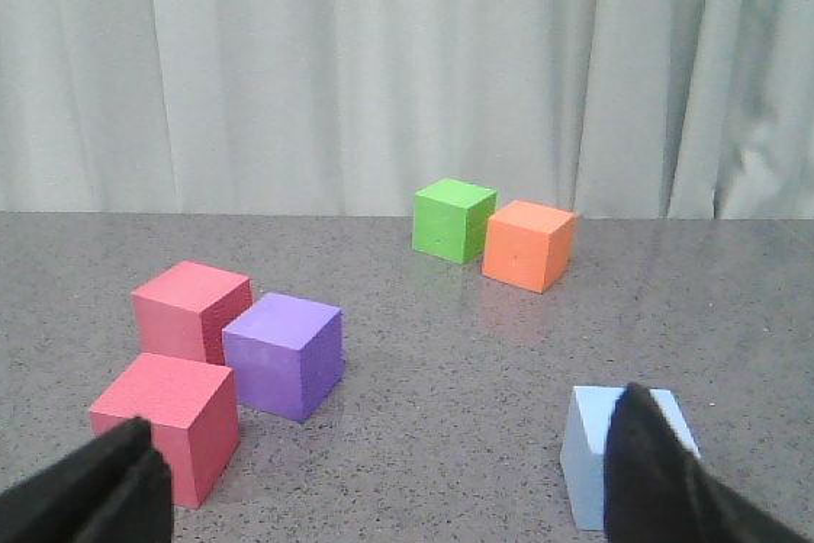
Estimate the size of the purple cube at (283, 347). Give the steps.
True size ≈ 8.1 cm
Opposite edges: (269, 411), (295, 297)
Size in the image = √((295 − 269)² + (411 − 297)²) = 117 px
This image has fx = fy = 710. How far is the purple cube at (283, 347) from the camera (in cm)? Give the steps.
Depth = focal length × true size ÷ size in the image = 710 × 8.1 ÷ 117 = 49.2 cm
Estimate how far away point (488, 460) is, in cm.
45.7
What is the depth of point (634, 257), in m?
0.722
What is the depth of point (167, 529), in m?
0.103
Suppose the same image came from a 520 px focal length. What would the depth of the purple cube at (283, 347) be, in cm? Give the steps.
Depth = focal length × true size ÷ size in the image = 520 × 8.1 ÷ 117 = 36.0 cm
